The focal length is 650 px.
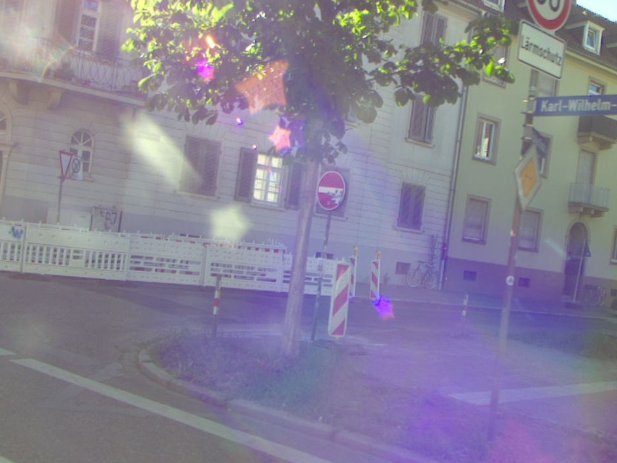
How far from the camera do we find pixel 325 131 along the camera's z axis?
629 centimetres

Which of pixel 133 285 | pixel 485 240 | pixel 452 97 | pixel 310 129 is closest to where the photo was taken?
pixel 452 97

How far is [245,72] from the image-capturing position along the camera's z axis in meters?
7.12

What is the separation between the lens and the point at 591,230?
3149cm

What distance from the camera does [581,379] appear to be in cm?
926

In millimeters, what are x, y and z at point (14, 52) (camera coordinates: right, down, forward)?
(-8087, -4725, 17697)

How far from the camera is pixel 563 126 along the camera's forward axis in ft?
97.8

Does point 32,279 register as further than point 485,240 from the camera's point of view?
No

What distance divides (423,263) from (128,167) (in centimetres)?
1221

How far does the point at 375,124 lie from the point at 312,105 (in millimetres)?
1197

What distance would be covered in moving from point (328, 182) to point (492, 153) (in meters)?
19.2

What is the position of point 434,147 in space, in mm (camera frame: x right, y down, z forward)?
(4984, -3241, 25711)

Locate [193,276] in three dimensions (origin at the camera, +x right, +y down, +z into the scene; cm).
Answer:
(-274, 103, 1539)

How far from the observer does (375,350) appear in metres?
9.94

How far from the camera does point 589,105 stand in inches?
196

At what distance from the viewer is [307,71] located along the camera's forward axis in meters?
5.66

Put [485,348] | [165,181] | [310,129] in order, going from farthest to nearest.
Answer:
1. [165,181]
2. [485,348]
3. [310,129]

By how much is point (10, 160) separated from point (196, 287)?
691 cm

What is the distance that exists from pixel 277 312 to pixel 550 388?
6209 mm

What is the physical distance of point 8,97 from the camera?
17784 mm

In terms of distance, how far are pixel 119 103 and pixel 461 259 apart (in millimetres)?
15409

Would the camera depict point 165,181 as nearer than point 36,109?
No

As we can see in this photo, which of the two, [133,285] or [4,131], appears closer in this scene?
[133,285]
